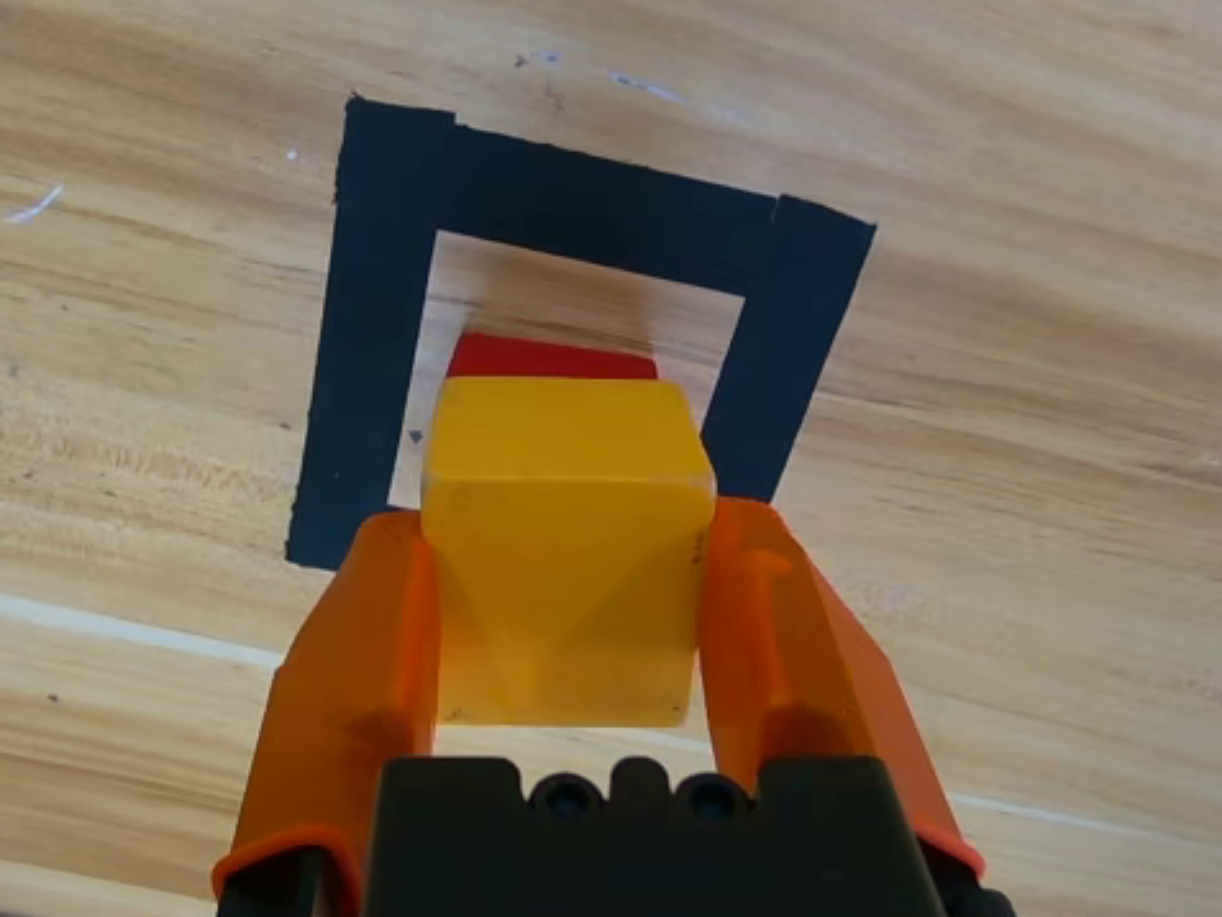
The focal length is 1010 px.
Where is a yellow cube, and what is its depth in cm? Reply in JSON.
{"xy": [567, 487], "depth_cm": 13.1}
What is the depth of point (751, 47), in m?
0.178
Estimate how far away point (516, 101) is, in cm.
18.4
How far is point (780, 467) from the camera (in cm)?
21.5
